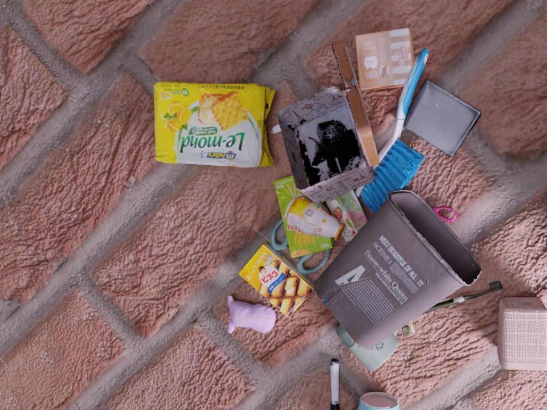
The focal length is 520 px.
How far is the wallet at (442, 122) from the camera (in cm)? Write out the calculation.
Edges: (412, 101), (467, 134)
Real size ≈ 11.9 cm
Size in the image = √((467 - 412)² + (134 - 101)²) = 64 px
Distance from the camera = focal length · real size / size in the image = 520 · 11.9 / 64 = 96.7 cm
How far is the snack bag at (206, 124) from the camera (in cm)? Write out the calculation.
Edges: (153, 106), (271, 106)
Real size ≈ 22.8 cm
Size in the image = 271 - 153 = 118 px
Distance from the camera = focal length · real size / size in the image = 520 · 22.8 / 118 = 100.5 cm
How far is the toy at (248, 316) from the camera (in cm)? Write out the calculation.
Edges: (230, 314), (275, 314)
Real size ≈ 9.5 cm
Size in the image = 275 - 230 = 45 px
Distance from the camera = focal length · real size / size in the image = 520 · 9.5 / 45 = 109.8 cm
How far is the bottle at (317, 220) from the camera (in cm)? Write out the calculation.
Edges: (287, 205), (341, 233)
Real size ≈ 11.2 cm
Size in the image = √((341 - 287)² + (233 - 205)²) = 61 px
Distance from the camera = focal length · real size / size in the image = 520 · 11.2 / 61 = 95.5 cm
